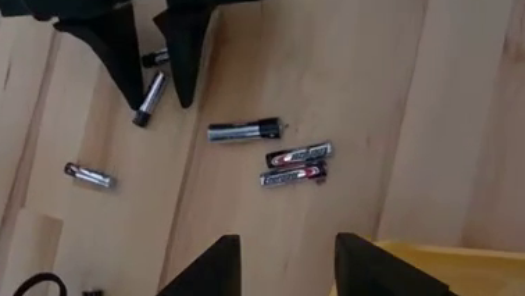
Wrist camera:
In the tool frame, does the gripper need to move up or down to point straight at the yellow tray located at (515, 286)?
down
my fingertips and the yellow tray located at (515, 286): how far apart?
0.205 metres
